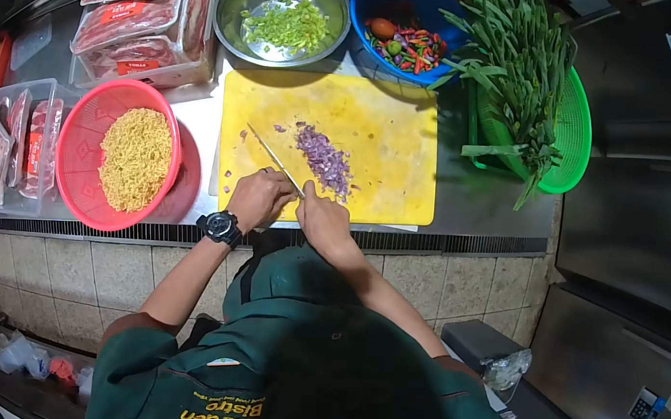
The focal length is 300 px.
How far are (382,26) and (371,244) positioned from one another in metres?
1.09

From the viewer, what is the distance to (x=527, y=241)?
66.59 inches

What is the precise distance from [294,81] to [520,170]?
479 mm

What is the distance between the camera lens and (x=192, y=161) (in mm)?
528

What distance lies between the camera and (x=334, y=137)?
0.57 m

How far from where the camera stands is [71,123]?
365 millimetres

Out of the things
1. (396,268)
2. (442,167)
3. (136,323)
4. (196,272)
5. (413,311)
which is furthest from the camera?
(396,268)

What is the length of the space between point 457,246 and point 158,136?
4.998ft

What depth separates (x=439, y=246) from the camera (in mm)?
1537

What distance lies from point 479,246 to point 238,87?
61.47 inches

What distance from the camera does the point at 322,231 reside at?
0.48 metres

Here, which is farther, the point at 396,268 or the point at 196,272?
the point at 396,268

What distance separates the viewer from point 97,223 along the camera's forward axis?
369 millimetres

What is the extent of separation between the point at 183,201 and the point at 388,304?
0.42m

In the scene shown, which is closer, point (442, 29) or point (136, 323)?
point (136, 323)

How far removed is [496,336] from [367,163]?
4.695 feet

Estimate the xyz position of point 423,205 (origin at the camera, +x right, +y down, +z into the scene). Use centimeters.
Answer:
(18.8, -0.9, 61.6)

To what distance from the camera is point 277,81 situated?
0.53 m

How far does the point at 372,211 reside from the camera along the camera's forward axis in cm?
59.4

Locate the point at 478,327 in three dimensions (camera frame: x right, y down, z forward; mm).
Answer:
(897, 697, 1560)

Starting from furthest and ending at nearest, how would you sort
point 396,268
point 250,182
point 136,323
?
point 396,268 > point 250,182 > point 136,323

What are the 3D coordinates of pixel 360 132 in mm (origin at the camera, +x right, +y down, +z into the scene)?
(52, -153, 578)

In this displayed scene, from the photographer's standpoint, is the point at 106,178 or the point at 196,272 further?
the point at 106,178
